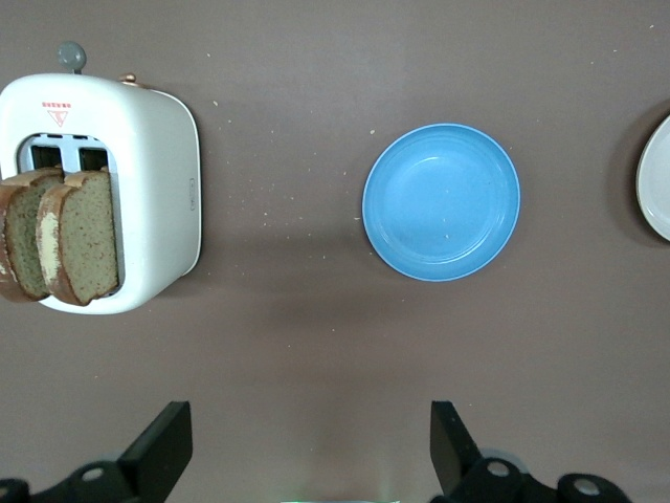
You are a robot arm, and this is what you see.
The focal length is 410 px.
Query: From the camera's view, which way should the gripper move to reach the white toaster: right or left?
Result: left
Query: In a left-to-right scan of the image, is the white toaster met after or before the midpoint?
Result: before
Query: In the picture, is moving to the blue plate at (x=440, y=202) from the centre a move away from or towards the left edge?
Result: away from
